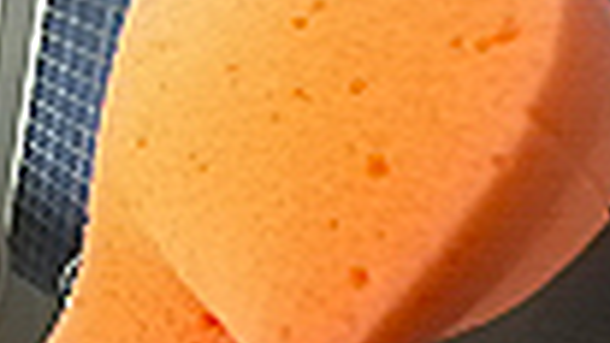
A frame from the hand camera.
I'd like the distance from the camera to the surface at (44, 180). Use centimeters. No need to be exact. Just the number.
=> 109
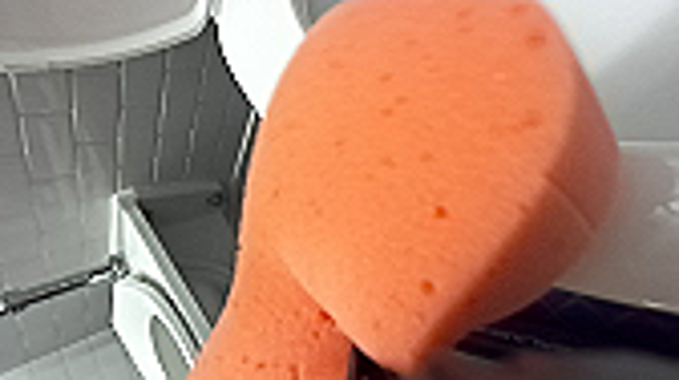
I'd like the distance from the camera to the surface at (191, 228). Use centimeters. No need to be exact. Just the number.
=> 99
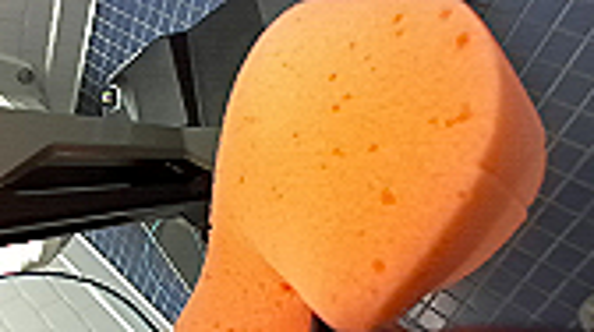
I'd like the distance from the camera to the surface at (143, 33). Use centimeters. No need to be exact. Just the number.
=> 92
